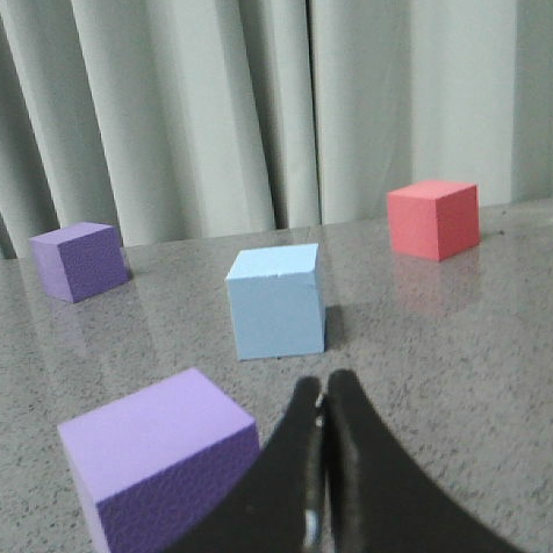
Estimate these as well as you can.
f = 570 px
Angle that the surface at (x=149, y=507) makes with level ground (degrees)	90
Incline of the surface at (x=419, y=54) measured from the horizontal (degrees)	89
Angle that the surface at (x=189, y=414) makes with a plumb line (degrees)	89
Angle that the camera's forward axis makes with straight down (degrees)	70
